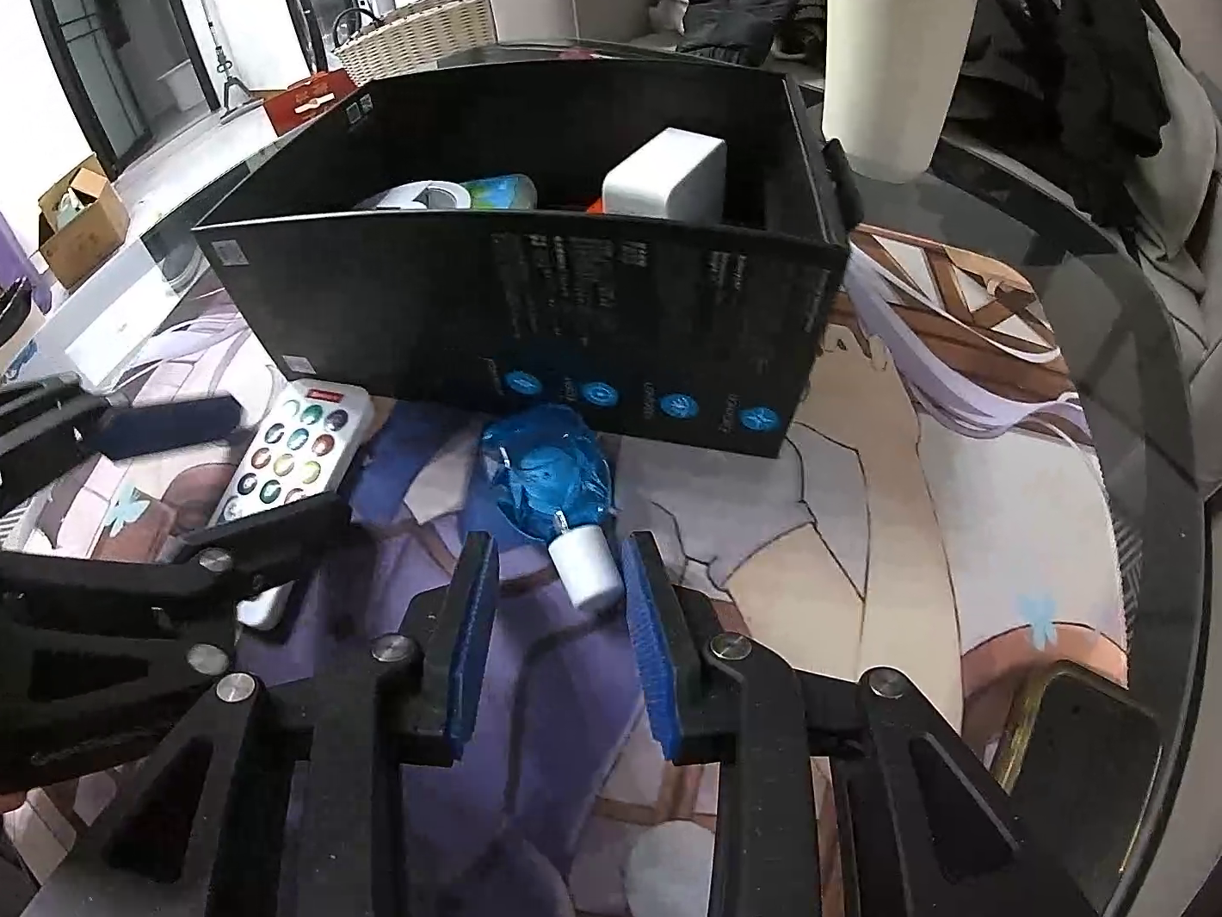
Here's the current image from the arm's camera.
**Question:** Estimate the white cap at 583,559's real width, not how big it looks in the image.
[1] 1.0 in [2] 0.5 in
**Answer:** 2

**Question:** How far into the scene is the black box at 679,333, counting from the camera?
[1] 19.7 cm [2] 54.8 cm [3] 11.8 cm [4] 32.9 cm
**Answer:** 3

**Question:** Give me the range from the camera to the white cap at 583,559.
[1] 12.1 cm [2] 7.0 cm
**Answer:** 1

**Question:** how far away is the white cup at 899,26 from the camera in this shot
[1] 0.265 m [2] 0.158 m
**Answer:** 2

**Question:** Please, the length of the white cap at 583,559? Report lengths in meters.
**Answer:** 0.020 m

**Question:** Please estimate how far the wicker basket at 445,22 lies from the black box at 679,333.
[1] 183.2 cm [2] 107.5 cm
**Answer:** 2

